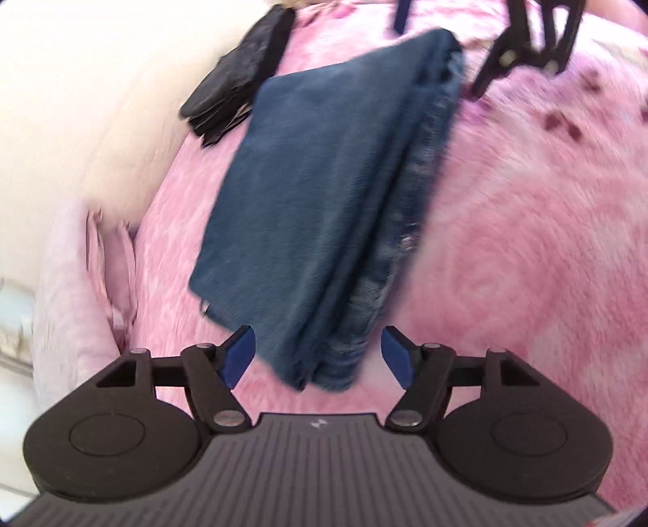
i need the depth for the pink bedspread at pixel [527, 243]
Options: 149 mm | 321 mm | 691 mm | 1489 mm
149 mm
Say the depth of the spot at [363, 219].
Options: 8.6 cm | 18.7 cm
18.7 cm
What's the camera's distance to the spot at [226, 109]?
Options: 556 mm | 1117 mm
556 mm
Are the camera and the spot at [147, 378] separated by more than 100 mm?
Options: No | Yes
No
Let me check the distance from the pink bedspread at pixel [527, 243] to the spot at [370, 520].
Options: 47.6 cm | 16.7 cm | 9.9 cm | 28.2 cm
16.7 cm
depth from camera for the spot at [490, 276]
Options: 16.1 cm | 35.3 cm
16.1 cm
